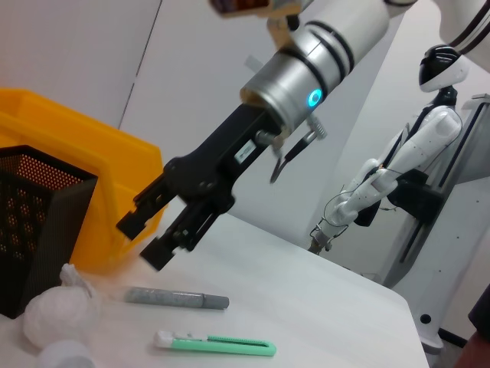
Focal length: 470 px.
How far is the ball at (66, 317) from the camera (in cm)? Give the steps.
True span ≈ 4.8 cm
Edge pixels: (41, 294), (86, 336)
Span in the image = sqrt((86 - 41)^2 + (336 - 294)^2) = 62 px
Distance from the camera = focal length * true span / span in the image = 470 * 4.8 / 62 = 36.4 cm
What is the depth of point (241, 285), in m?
0.584
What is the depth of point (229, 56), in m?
0.837
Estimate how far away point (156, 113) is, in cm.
88.1
